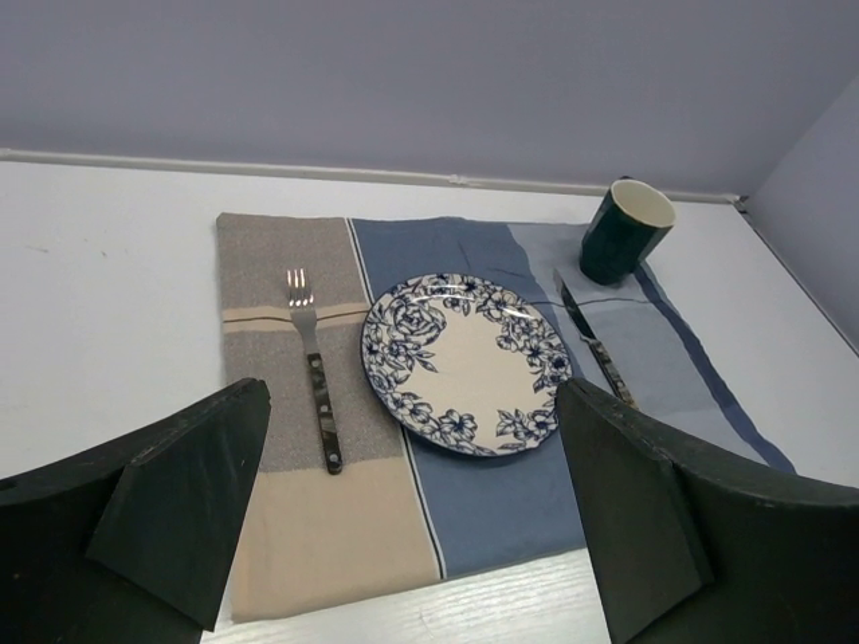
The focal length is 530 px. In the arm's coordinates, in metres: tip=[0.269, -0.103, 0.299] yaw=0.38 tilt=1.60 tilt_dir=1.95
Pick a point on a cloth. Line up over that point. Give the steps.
Cloth: pixel (416, 515)
Where the gripper would land: (330, 616)
Error right in the image ≈ 0.059 m
Error up in the image ≈ 0.074 m
Image right, in the arm's axes = (cos(yaw), sin(yaw)) = (cos(0.38), sin(0.38)) = (0.929, 0.371)
Image up, in the arm's axes = (-sin(yaw), cos(yaw)) = (-0.371, 0.929)
Move = error right × image right + error up × image up = 0.059 × (0.929, 0.371) + 0.074 × (-0.371, 0.929) = (0.027, 0.091) m
New position = tip + move = (0.269, -0.103) + (0.027, 0.091) = (0.296, -0.012) m
Length of the move = √(0.027² + 0.091²) = 0.095 m
Lined up to begin with (within 0.02 m)? 0.095 ≥ 0.02, so no
